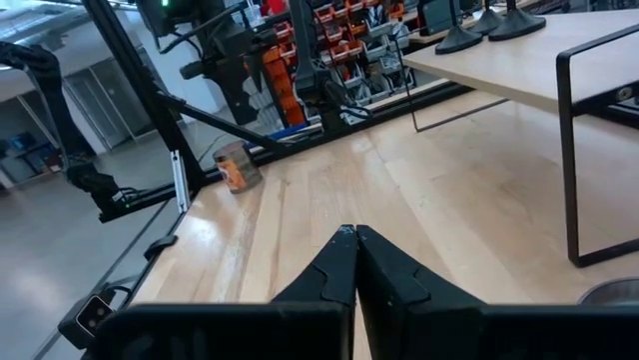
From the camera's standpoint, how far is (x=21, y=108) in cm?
434.8

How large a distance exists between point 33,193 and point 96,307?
5.776 m

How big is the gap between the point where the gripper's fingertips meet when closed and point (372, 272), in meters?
0.031

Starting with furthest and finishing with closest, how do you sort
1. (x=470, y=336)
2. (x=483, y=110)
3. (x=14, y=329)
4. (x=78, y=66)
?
1. (x=78, y=66)
2. (x=14, y=329)
3. (x=483, y=110)
4. (x=470, y=336)

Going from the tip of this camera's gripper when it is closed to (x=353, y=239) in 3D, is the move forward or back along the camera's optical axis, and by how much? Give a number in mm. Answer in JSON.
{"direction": "back", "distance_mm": 18}

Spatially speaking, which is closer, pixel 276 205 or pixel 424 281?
pixel 424 281

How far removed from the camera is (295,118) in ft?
10.129

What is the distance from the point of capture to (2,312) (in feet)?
8.551

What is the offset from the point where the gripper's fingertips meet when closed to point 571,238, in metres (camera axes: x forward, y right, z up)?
(0.154, 0.196, -0.027)

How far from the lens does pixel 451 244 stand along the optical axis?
1.138 feet

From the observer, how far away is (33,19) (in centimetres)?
411.7

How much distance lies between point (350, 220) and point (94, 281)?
2.871 metres

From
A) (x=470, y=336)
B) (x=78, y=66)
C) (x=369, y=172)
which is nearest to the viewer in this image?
(x=470, y=336)

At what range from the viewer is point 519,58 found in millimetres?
339

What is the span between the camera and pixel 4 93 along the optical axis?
4187mm

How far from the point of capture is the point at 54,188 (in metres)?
4.781

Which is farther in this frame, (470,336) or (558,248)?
(558,248)

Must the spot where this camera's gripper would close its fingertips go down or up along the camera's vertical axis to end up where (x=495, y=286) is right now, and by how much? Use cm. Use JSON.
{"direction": "down", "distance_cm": 7.3}

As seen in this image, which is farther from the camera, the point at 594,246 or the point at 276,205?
the point at 276,205

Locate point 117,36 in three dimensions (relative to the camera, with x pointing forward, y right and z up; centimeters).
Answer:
(65.4, -41.7, 29.9)

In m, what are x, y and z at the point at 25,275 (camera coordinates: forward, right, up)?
(3.121, -2.886, -0.902)

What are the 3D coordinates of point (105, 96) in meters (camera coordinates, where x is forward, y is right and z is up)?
(4.575, -3.089, 1.232)

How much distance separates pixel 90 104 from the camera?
4.569m

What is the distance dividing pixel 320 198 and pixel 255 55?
0.949ft

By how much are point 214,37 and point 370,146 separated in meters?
0.349

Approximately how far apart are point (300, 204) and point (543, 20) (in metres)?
0.432

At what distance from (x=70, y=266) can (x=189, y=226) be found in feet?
10.426
